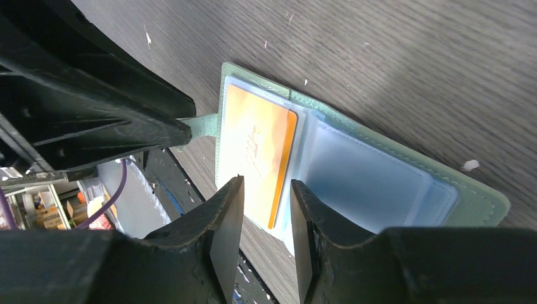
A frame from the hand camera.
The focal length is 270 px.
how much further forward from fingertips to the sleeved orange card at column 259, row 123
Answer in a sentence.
The forward distance from the fingertips along the gripper's pointing direction to the sleeved orange card at column 259, row 123 is 3.5 cm.

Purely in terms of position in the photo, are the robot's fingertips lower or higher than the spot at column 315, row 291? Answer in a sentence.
The robot's fingertips are higher in the photo.

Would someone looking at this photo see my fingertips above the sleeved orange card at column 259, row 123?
No.

